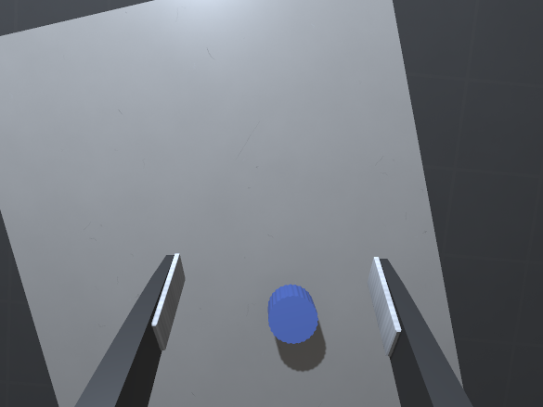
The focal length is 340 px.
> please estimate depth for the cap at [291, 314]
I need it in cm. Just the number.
22.1
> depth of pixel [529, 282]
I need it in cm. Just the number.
24.5
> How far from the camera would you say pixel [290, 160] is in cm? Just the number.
23.2
